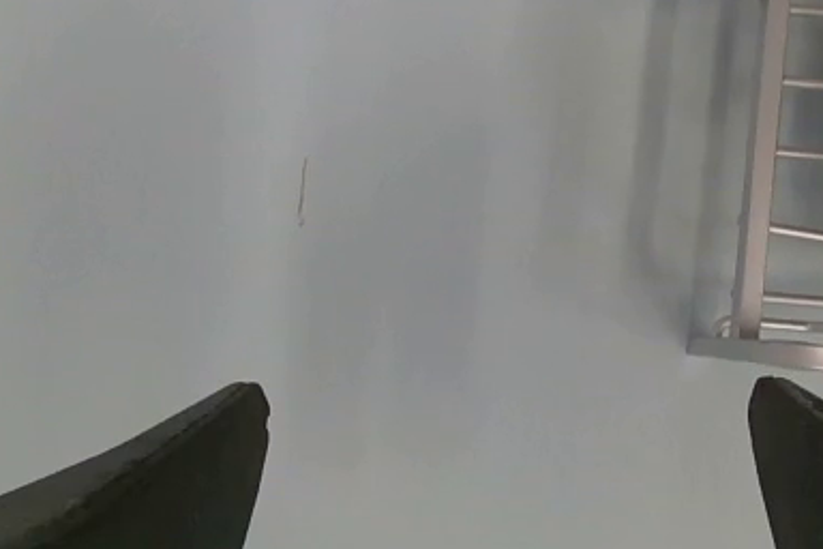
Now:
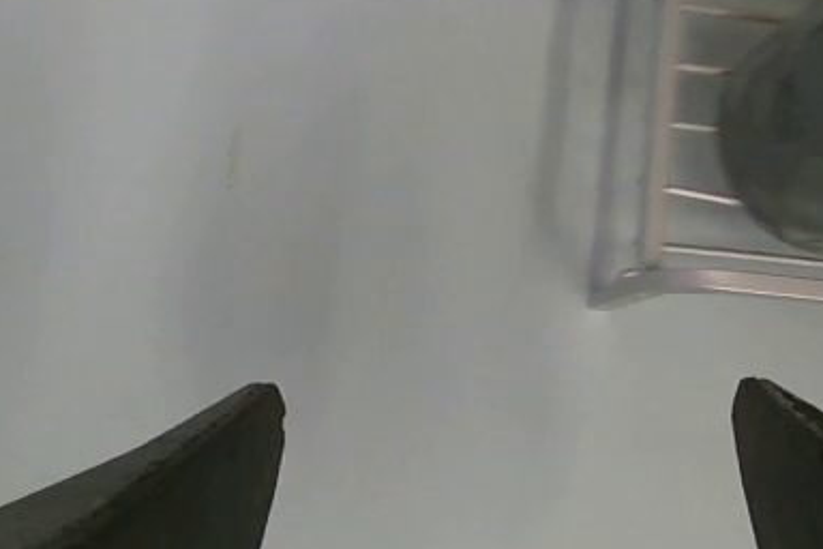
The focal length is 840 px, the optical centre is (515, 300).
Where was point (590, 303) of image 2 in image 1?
[688, 348]
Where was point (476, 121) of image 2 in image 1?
[561, 146]
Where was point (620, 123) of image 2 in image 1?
[725, 143]
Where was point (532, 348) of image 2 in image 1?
[621, 399]
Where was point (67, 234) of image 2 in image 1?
[138, 276]
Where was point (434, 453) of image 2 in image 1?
[511, 511]
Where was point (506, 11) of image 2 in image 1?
[595, 21]
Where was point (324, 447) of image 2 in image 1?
[395, 501]
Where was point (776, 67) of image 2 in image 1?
out of view
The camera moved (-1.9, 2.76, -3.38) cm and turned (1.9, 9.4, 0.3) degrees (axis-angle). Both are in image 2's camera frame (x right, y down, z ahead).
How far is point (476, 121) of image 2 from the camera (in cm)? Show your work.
In image 1: (561, 146)
Lens distortion: small
Without the rotation = (561, 146) rotated by (-1.9, -9.4, -0.3) degrees = (422, 174)
Parallax in x = 422 - 476 = -54 px
Pixels from centre = 422 - 515 = -93 px
Depth = (focal length * move right - pixels from centre * move ahead) / parallax = (840 * (-1.9) - (-93) * (-3.38)) / (-54) = (-1596 - 314.34) / (-54) = -1910.34 / (-54) = 35.4 cm
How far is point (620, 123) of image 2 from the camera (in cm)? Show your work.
In image 1: (725, 143)
Lens distortion: small
Without the rotation = (725, 143) rotated by (-1.9, -9.4, -0.3) degrees = (582, 175)
Parallax in y = 175 - 123 = 52 px
Pixels from centre = 175 - 300 = -125 px
Depth = (focal length * move down - pixels from centre * move ahead) / parallax = (840 * 2.76 - (-125) * (-3.38)) / 52 = (2318.4 - 422.5) / 52 = 1895.9 / 52 = 36.5 cm
